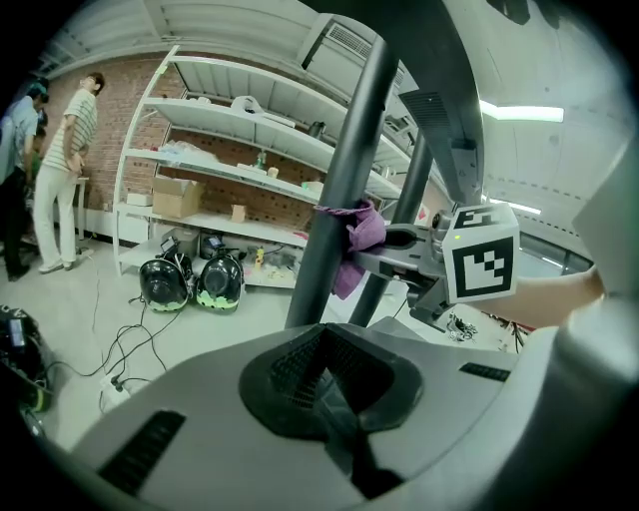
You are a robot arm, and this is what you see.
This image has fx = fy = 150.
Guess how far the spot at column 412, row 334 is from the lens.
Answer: Around 0.36 m
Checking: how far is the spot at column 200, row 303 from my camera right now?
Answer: Around 0.85 m
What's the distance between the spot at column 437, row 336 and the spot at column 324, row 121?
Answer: Around 2.74 m
